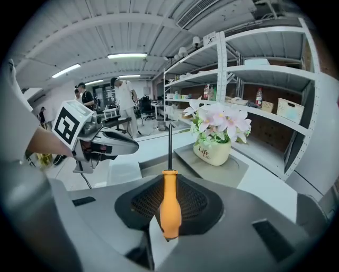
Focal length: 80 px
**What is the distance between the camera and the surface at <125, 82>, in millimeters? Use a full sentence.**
The surface at <125, 82> sits 1505 millimeters from the camera.

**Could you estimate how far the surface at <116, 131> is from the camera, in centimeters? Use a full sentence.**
From where the picture was taken, the surface at <116, 131> is about 19.4 centimeters away.

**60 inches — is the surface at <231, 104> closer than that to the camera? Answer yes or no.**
yes

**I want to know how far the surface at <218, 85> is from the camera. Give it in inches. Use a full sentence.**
Measured from the camera, the surface at <218, 85> is 31.9 inches away.

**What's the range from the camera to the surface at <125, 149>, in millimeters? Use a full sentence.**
The distance from the camera to the surface at <125, 149> is 164 millimeters.

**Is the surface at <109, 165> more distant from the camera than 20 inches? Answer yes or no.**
no

